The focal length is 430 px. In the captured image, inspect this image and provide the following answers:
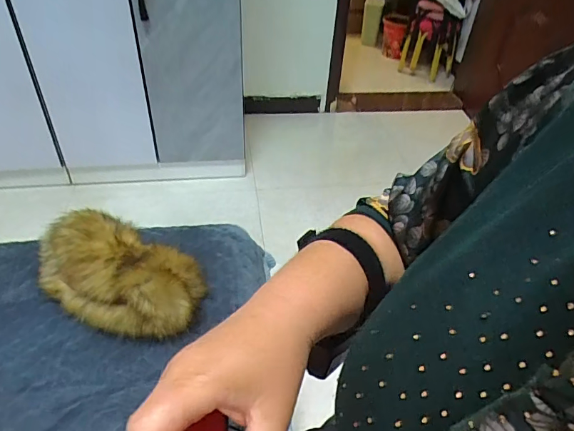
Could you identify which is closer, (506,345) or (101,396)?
(506,345)

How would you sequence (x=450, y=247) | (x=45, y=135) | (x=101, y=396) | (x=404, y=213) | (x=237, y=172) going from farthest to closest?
(x=237, y=172), (x=45, y=135), (x=101, y=396), (x=404, y=213), (x=450, y=247)

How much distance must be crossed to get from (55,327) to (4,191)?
4.540 feet

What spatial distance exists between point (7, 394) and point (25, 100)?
1.208 m

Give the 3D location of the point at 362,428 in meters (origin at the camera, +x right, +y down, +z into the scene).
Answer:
(0.031, 0.086, 0.174)

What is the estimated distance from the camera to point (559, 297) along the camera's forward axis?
0.148 m

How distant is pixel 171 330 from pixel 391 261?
571 mm

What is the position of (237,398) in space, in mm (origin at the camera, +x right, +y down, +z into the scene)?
(-26, 96, 229)

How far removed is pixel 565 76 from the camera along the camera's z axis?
23.0cm

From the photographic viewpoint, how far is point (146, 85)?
1739 millimetres

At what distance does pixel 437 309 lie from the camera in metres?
0.179

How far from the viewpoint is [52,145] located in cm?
178.8

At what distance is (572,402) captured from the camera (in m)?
0.129

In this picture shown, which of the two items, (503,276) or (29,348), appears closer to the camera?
(503,276)

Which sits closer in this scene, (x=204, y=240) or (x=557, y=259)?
(x=557, y=259)

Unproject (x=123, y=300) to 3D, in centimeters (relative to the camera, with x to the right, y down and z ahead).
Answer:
(-29.0, 15.0, 77.9)

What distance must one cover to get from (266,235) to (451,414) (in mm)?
1580

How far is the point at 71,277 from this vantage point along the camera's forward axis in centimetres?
84.3

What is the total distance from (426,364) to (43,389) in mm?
763

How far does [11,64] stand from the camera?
146.3 centimetres

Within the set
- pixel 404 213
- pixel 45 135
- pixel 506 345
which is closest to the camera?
pixel 506 345

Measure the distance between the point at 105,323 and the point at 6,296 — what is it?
0.258 meters

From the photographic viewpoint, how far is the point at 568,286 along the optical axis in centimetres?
14.8
